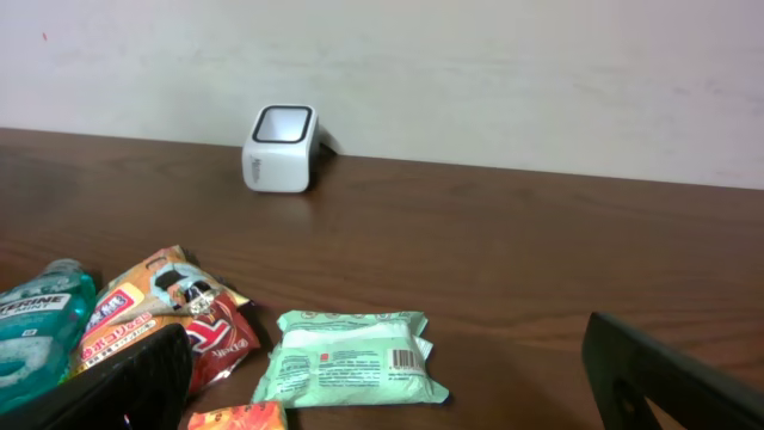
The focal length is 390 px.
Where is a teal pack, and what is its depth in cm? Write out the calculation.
Position in the image: (353, 366)
Edge pixels: (350, 315), (350, 404)
Size in the image = 404 - 315 = 89 px
Actual size ≈ 6.1 cm
Distance from the camera = focal length * actual size / size in the image = 390 * 6.1 / 89 = 26.7 cm
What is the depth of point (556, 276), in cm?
37.3
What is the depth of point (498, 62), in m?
0.51
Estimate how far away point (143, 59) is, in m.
0.61
